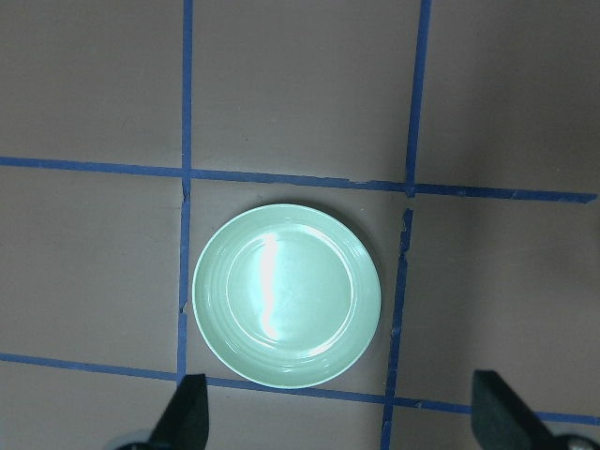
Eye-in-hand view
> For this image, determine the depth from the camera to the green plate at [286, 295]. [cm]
48.1 centimetres
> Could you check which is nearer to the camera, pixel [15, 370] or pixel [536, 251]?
Pixel [536, 251]
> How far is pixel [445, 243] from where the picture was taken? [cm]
46.1 centimetres
